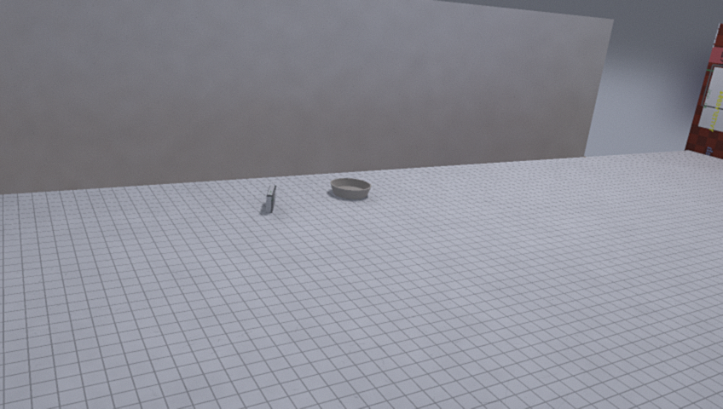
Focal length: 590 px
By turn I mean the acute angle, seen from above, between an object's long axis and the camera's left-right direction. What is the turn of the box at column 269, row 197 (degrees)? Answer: 87°
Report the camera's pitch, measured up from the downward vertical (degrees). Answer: 71°
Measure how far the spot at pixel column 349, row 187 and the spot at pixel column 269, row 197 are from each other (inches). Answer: 8 in
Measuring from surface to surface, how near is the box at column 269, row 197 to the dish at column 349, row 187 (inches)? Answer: 4 in
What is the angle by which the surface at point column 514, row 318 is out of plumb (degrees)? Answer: 90°
